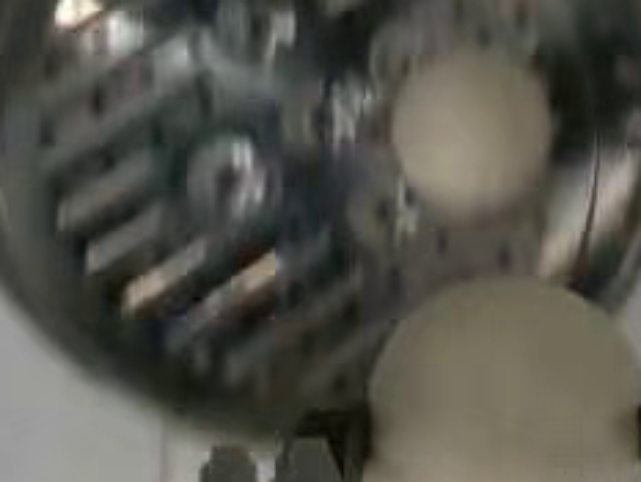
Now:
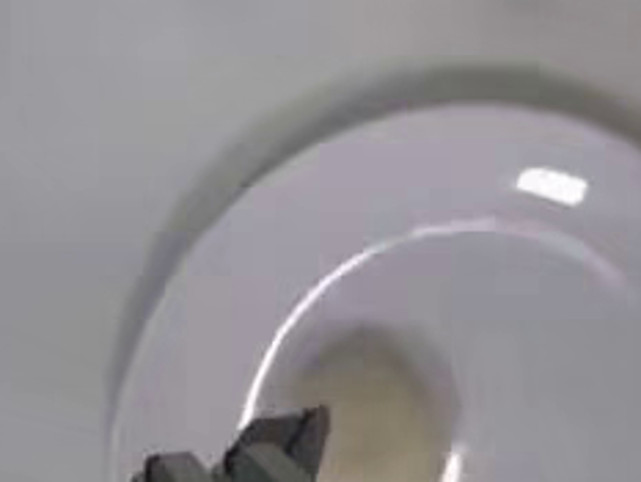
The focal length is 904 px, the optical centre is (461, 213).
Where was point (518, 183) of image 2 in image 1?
out of view
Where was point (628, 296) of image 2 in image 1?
out of view
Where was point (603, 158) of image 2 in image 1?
out of view
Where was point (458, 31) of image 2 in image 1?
out of view
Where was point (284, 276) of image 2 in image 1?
out of view
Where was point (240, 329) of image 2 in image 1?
out of view
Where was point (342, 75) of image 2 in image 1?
out of view
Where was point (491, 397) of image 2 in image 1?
out of view
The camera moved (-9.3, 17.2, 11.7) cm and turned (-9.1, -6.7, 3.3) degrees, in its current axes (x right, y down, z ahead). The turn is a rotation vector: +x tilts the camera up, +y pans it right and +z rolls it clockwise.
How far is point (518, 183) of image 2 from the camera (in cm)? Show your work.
Match in image 1: out of view, so can't triangulate
Depth by eye ≈ 40.8 cm
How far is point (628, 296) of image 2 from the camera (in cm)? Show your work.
Match in image 1: out of view, so can't triangulate
Depth by eye ≈ 42.5 cm
